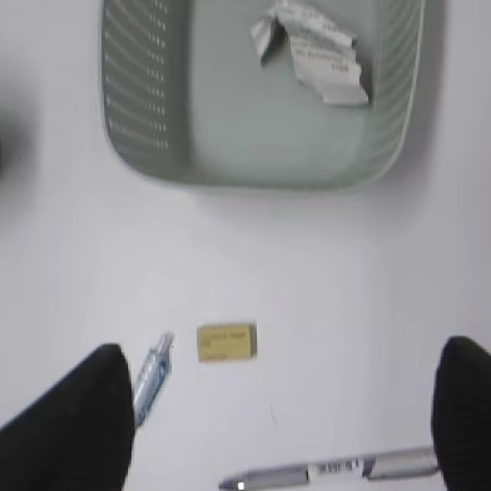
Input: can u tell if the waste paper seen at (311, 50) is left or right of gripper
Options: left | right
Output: right
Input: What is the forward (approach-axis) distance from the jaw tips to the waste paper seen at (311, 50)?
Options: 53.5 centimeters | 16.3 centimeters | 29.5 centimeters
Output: 29.5 centimeters
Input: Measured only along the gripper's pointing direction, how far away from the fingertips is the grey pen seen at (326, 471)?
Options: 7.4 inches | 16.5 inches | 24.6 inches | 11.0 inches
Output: 7.4 inches
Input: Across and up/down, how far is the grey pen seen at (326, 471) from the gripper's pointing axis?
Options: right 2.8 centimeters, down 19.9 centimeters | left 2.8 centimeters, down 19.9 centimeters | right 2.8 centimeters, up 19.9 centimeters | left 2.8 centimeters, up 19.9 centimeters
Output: right 2.8 centimeters, down 19.9 centimeters
